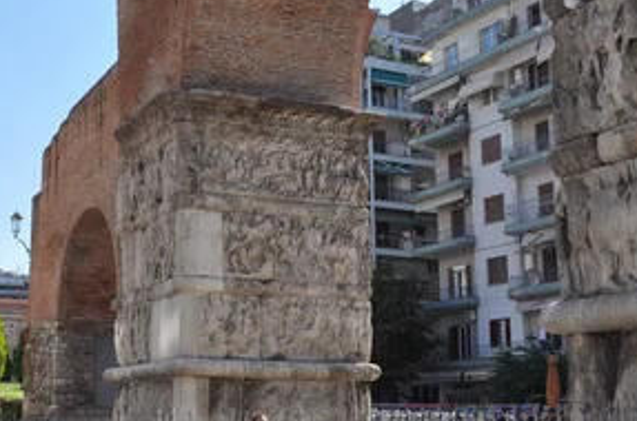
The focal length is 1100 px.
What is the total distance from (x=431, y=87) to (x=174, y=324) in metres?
26.1

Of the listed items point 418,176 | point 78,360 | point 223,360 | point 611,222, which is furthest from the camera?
point 418,176

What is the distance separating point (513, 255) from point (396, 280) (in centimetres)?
360

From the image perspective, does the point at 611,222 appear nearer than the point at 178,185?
Yes

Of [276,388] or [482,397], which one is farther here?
[482,397]

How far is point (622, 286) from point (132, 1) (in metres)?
9.62

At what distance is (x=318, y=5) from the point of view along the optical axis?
11971 mm

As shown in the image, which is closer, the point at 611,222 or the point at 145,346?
the point at 611,222

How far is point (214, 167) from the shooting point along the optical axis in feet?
37.8

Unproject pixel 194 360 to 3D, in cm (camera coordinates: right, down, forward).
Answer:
(-123, 148, 1084)

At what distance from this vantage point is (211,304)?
11.1m

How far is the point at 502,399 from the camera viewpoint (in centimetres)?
2783

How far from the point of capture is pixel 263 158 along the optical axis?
11.8 m

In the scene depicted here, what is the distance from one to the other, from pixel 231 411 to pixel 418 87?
26.5m

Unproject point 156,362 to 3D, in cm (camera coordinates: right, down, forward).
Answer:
(-167, 157, 1125)

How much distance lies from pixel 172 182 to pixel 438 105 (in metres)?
26.0

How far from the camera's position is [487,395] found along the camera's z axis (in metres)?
30.8

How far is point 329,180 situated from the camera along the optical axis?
1221cm

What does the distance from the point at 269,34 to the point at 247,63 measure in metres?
0.42

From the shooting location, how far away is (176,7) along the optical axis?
1185 cm

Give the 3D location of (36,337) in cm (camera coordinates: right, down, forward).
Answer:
(-453, 206, 1736)

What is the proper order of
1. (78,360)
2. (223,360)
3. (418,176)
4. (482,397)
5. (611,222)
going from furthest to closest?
(418,176) > (482,397) > (78,360) > (223,360) > (611,222)

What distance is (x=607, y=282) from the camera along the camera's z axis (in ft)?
17.4
